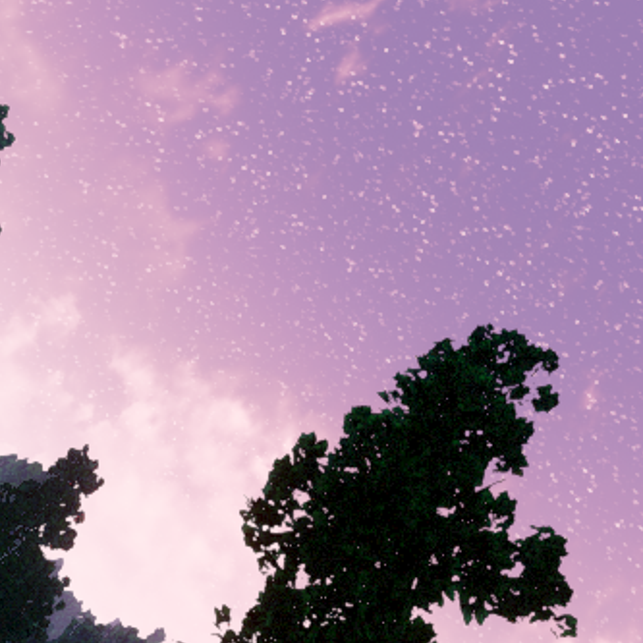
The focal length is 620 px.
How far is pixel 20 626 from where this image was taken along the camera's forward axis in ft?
215

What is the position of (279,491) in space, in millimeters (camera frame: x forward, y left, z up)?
(28252, 1970, -8076)

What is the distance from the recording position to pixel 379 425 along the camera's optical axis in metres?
27.2

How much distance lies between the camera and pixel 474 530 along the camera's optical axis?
28374 mm

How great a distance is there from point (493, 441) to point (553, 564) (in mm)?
9092

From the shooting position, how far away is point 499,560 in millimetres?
25646

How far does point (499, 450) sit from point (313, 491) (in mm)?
12182

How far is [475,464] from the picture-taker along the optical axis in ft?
90.2

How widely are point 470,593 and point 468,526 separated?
3156 mm

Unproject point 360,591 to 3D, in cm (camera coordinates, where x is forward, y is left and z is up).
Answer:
(2509, -163, -1142)

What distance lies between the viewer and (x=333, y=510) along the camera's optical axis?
28613 mm

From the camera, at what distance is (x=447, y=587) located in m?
30.9

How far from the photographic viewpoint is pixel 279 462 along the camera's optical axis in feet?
93.9

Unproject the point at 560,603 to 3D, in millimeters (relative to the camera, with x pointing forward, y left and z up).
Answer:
(26083, -10315, -12275)

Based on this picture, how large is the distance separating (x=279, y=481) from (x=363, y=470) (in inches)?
173

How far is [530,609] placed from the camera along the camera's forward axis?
26545 mm
